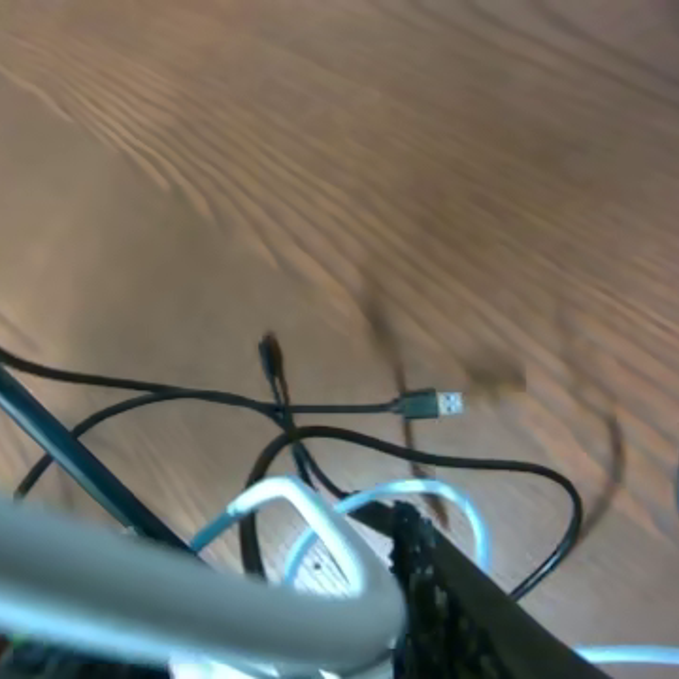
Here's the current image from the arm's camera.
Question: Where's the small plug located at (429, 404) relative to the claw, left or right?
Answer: right

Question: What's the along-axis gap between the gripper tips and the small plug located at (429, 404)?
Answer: 234 mm

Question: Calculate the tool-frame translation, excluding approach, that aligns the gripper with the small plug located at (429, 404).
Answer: 102 mm to the right, then 111 mm down

